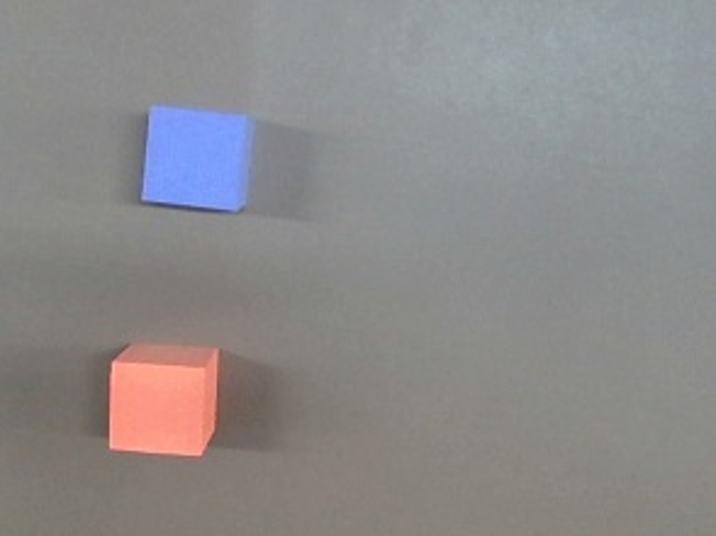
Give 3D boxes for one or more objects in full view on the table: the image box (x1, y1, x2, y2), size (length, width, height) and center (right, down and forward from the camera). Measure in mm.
1. orange cube: [110, 344, 219, 456]; [69, 65, 62]; [-128, 83, 646] mm

